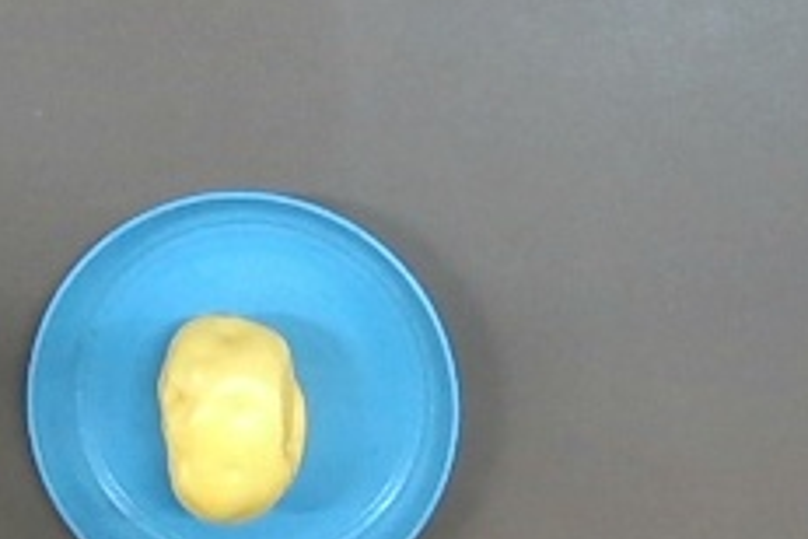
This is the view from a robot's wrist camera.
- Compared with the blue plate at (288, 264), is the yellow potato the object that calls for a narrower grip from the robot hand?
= yes
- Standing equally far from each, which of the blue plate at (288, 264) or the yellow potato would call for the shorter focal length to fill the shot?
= the blue plate
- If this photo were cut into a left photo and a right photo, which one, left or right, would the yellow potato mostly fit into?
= left
